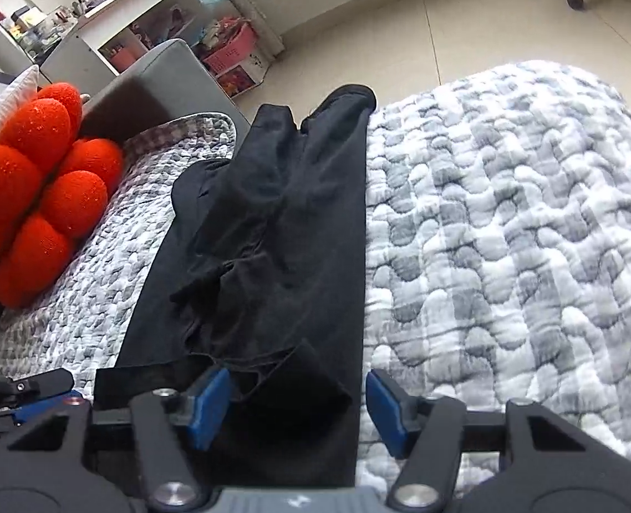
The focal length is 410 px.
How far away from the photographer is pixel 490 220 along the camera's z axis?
219mm

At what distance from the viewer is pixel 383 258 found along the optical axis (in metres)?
0.24

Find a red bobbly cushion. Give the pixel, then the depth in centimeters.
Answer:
(38, 196), 60.8 centimeters

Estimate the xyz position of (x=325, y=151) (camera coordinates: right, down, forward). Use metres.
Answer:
(0.009, -0.087, 0.337)

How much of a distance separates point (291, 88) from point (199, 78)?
3.201 ft

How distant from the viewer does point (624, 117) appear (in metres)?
0.23

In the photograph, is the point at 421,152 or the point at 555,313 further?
the point at 421,152

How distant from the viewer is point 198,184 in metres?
0.43

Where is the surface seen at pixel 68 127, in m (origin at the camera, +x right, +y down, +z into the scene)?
(-0.437, -0.237, 0.616)

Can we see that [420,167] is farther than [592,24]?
No

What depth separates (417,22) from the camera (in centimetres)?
148.7

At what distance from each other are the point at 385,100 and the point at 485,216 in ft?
3.64

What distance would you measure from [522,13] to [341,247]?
56.55 inches

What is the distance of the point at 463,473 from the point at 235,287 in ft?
0.58

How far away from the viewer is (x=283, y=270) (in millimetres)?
274

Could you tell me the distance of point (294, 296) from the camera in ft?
0.84

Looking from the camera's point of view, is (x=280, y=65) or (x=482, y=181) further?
(x=280, y=65)

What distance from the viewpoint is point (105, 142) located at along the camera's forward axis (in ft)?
2.21
